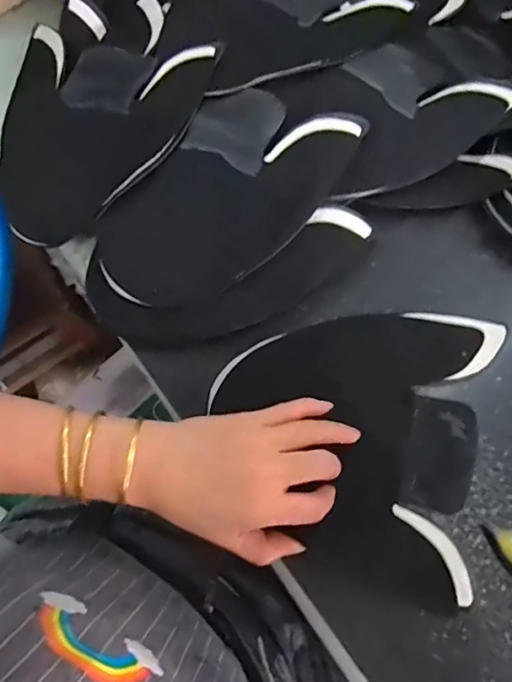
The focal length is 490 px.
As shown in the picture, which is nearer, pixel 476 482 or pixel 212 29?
pixel 476 482

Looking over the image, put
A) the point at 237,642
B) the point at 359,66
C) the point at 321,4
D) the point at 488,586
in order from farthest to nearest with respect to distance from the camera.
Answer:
the point at 321,4, the point at 359,66, the point at 237,642, the point at 488,586

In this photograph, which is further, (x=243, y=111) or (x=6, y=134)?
(x=6, y=134)

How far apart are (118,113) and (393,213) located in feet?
0.810

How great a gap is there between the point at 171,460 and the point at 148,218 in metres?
0.194

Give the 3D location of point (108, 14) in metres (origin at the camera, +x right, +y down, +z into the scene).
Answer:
(-0.139, -0.308, 0.461)

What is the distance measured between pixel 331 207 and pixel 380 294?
0.077 meters

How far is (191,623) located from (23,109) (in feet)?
1.488

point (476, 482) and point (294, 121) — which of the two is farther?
point (294, 121)

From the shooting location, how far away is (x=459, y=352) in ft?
1.188

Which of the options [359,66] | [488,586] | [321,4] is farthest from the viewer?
[321,4]

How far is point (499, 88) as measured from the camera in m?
0.384

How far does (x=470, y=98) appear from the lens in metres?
0.390

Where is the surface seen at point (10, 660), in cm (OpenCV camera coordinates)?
(-9.7, 12.7, 19.8)

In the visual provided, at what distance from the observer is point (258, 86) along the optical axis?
395 mm

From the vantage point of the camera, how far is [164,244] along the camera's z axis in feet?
1.240

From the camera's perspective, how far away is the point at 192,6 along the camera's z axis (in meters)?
0.449

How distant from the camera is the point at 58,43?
1.493 feet

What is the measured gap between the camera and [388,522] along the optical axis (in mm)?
338

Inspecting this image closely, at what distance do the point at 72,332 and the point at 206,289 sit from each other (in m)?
0.547

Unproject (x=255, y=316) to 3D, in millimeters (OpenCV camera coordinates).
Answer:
(-1, -18, 369)

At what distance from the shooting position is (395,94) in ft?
1.300

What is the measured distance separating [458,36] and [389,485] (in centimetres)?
41.1
